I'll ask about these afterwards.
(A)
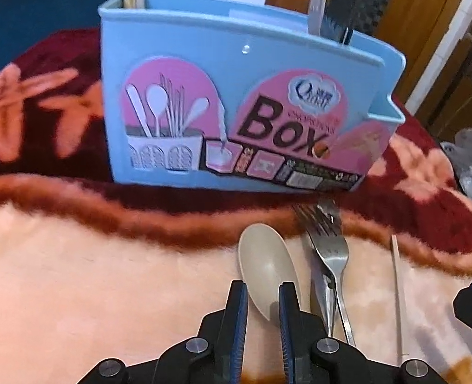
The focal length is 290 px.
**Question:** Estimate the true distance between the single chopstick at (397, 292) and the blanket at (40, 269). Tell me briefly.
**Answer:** Somewhere around 20.4 centimetres.

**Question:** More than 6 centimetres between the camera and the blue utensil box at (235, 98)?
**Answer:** yep

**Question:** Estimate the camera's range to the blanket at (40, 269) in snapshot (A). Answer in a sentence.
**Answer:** That's 11.7 centimetres.

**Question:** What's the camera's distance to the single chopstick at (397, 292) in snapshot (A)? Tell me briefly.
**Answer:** 14.9 centimetres, roughly.

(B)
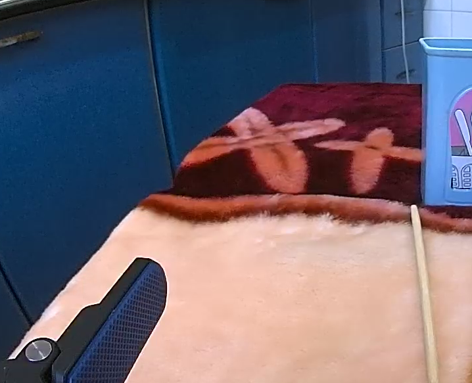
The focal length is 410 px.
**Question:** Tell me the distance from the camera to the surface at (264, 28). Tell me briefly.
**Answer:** Looks like 84.5 centimetres.

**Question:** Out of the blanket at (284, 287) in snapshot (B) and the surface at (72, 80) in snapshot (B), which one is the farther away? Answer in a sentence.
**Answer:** The surface at (72, 80) in snapshot (B) is deeper.

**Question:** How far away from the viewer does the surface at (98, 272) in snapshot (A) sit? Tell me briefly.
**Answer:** Roughly 12.5 centimetres.

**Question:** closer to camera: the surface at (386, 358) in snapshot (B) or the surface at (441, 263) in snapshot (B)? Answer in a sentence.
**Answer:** I'd say the surface at (386, 358) in snapshot (B).

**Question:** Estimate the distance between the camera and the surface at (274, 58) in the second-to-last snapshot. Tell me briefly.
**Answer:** Close to 12.2 centimetres.

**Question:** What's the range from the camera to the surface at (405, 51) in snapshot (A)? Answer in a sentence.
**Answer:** The surface at (405, 51) in snapshot (A) sits about 110.5 centimetres away.

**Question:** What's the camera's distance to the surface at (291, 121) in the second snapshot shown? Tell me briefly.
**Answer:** Estimated at 42.4 centimetres.

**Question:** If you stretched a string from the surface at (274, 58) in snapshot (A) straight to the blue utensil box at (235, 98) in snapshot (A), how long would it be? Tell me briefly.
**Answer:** Estimated: 2.7 centimetres.

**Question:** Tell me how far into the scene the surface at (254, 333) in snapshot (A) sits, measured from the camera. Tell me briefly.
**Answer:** 12.1 centimetres.

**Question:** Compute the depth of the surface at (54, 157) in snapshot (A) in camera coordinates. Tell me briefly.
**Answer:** Estimated at 17.4 centimetres.

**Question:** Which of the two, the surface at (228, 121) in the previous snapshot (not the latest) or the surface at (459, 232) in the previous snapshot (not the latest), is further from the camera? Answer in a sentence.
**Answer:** The surface at (459, 232) in the previous snapshot (not the latest) is the more distant one.

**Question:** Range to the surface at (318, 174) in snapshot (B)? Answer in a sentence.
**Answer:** It's 30.7 centimetres away.

